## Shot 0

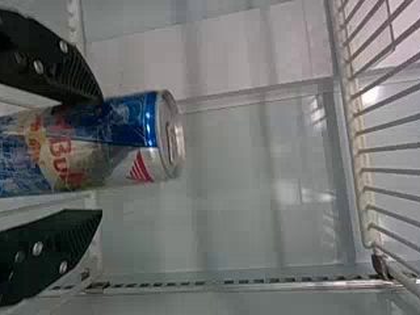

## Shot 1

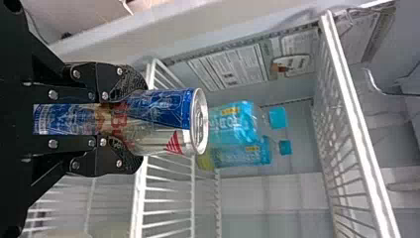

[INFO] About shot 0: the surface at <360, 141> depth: 10.6 inches.
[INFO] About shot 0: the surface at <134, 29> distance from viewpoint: 13.0 inches.
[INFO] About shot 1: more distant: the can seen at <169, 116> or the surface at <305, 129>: The surface at <305, 129>.
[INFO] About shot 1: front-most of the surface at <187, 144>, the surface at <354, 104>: The surface at <187, 144>.
